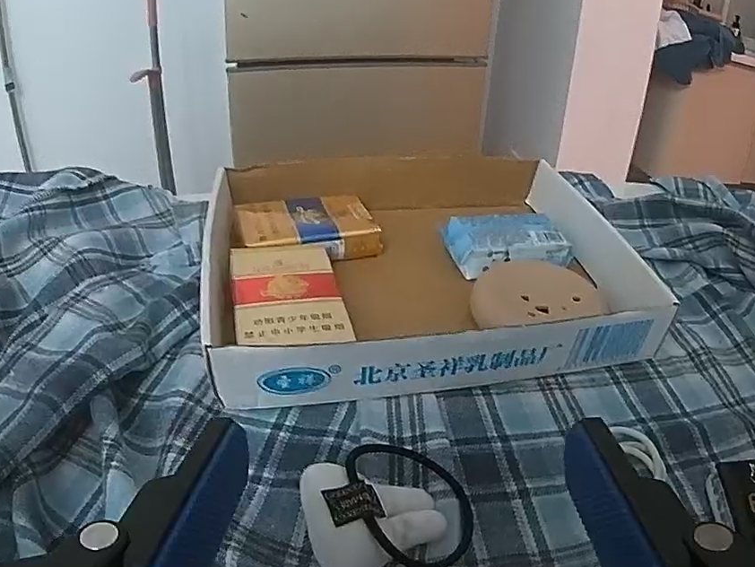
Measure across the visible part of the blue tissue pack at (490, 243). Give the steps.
True size ≈ 7.7 cm
Edges: (446, 250), (563, 234)
Size in pixels = √((563 − 446)² + (250 − 234)²) = 118 px
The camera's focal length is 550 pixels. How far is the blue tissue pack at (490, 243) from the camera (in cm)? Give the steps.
Depth = focal length × true size / size in pixels = 550 × 7.7 / 118 = 35.9 cm
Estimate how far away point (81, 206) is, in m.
0.343
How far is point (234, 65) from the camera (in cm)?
93.7
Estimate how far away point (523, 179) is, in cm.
41.1
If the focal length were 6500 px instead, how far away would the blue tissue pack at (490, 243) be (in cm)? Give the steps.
Depth = focal length × true size / size in pixels = 6500 × 7.7 / 118 = 424.2 cm
